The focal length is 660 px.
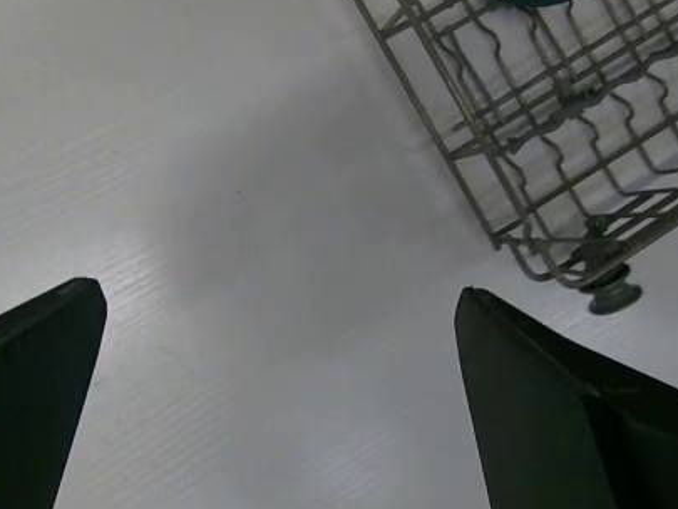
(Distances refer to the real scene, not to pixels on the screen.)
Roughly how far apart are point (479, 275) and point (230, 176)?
0.564ft

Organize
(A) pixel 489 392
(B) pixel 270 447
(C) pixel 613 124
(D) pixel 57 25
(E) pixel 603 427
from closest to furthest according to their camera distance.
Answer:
1. (E) pixel 603 427
2. (A) pixel 489 392
3. (D) pixel 57 25
4. (B) pixel 270 447
5. (C) pixel 613 124

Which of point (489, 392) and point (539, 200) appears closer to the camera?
point (489, 392)

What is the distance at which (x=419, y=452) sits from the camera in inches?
16.96

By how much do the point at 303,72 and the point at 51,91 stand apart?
151 mm

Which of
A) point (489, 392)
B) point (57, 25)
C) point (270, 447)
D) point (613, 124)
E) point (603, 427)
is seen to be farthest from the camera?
point (613, 124)

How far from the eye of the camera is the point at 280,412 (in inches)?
16.20

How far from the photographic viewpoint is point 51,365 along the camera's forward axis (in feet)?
0.395

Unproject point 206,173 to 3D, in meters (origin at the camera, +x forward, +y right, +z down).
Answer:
(0.394, -0.080, -0.049)

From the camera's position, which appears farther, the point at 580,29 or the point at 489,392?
the point at 580,29

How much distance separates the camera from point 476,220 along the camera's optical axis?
1.409ft

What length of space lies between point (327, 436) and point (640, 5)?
13.71 inches

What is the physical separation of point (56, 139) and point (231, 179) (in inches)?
4.17

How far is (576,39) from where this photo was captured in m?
0.431

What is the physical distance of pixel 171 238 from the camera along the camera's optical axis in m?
0.392

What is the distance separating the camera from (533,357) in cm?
10.3

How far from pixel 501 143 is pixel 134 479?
0.310m

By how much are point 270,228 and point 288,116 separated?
70 mm

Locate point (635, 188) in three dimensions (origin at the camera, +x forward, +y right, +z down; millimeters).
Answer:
(445, 196, -44)

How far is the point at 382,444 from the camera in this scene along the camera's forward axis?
0.426 meters

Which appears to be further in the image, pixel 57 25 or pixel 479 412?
pixel 57 25

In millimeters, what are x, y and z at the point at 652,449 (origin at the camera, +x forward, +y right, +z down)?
(69, 32, 20)

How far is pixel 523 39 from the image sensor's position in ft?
1.394
